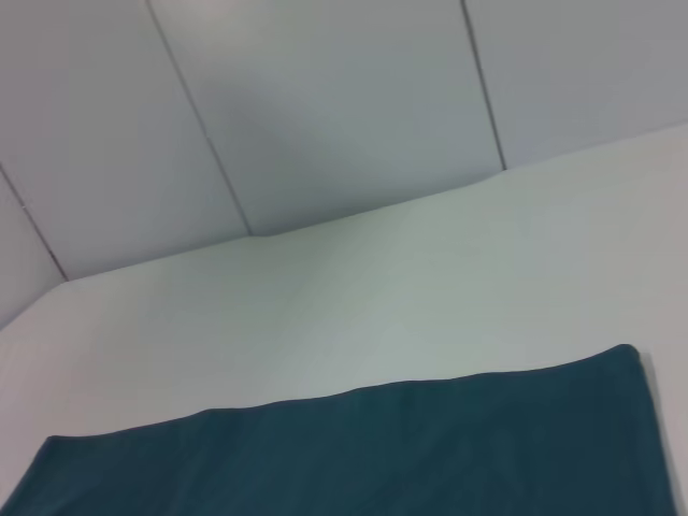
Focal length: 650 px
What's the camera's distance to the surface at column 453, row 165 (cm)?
The camera sees the surface at column 453, row 165 at a depth of 84.8 cm.
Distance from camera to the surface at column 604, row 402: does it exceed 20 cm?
Yes
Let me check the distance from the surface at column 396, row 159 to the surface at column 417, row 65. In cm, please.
Between the surface at column 396, row 159 and the surface at column 417, row 65, the distance is 12.5 cm.
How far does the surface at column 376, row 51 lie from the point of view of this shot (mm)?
The range from the camera to the surface at column 376, row 51 is 808 mm.
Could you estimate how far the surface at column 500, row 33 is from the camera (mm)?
Along the camera's viewing axis, the surface at column 500, row 33 is 768 mm out.
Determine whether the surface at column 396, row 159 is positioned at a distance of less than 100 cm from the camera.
Yes
